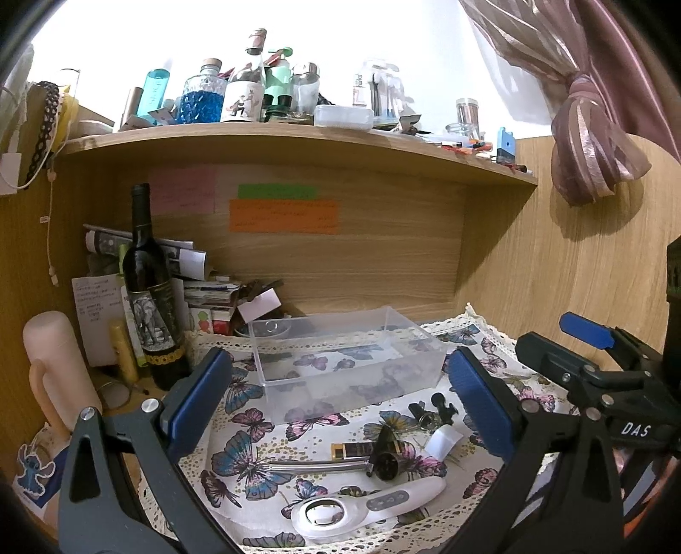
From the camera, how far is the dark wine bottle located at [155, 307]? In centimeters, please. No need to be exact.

27 centimeters.

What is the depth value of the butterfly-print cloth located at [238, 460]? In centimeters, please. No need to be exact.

It's 21 centimeters away.

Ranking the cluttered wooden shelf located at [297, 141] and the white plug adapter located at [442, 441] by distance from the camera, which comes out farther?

I think the cluttered wooden shelf.

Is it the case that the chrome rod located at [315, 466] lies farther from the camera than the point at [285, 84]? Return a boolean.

false

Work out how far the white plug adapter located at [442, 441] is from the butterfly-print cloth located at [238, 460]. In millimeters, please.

I get 217 millimeters.

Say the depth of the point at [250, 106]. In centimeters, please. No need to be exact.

About 25 centimeters.

